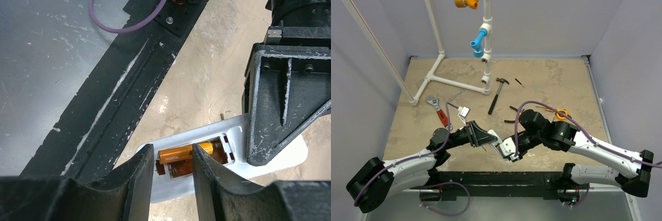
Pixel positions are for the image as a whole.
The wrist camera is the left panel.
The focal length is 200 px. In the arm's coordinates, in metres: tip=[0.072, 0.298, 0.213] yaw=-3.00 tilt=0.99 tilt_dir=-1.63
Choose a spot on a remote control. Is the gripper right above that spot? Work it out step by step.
Remote control: at (294, 154)
Where the gripper would land: (171, 148)
Gap right in the picture ≈ 0.085 m
Gap up in the picture ≈ -0.005 m
Picture right, in the arm's axes = (cos(yaw), sin(yaw)) = (cos(-3.00), sin(-3.00)) = (-0.990, -0.141)
Picture up, in the arm's axes = (-sin(yaw), cos(yaw)) = (0.141, -0.990)
Move = gap right * picture right + gap up * picture up = 0.085 * (-0.990, -0.141) + (-0.005) * (0.141, -0.990) = (-0.085, -0.007) m
Target = tip + move = (0.072, 0.298) + (-0.085, -0.007) = (-0.013, 0.291) m
Length of the move = sqrt((-0.085)^2 + (-0.007)^2) = 0.085 m
Lined up (within 0.02 m)? 0.085 >= 0.02, so no
